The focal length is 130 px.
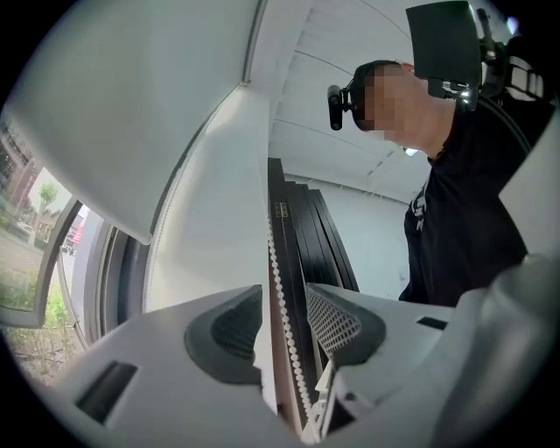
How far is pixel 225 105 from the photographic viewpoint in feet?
1.661

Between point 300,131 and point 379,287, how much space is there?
2.247m

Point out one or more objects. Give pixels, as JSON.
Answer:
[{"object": "chain", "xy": [279, 294]}]

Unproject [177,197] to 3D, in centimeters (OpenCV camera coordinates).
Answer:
(-24.6, -6.1, 26.1)

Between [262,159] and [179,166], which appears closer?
[179,166]

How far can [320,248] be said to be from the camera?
508 millimetres

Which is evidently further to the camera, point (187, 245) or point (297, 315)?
point (297, 315)

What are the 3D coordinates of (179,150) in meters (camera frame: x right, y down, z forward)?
(-0.282, -0.200, 0.286)

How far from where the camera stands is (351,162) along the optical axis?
1734 mm

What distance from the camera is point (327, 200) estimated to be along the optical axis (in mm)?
1874

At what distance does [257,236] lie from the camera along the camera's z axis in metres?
0.282

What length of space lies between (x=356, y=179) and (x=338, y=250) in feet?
6.612

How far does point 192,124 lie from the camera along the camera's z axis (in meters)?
0.325

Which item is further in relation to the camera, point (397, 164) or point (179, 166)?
point (397, 164)

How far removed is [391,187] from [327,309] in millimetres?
2989

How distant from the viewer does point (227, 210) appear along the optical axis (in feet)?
0.939

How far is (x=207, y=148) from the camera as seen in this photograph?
349 millimetres

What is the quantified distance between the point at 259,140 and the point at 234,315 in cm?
51.0
